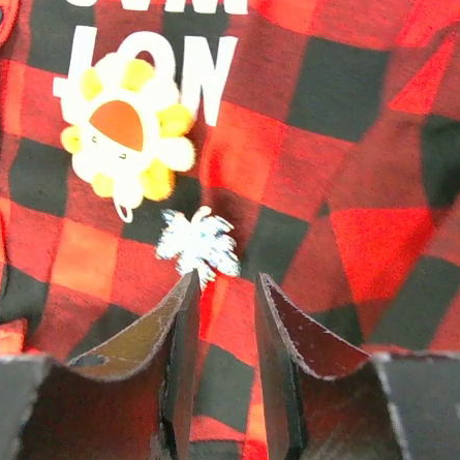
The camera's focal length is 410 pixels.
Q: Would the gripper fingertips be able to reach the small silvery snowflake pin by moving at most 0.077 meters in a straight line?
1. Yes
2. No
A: 1. Yes
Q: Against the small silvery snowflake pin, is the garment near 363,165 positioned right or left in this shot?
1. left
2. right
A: 2. right
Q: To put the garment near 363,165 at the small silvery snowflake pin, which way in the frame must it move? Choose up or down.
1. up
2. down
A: 2. down
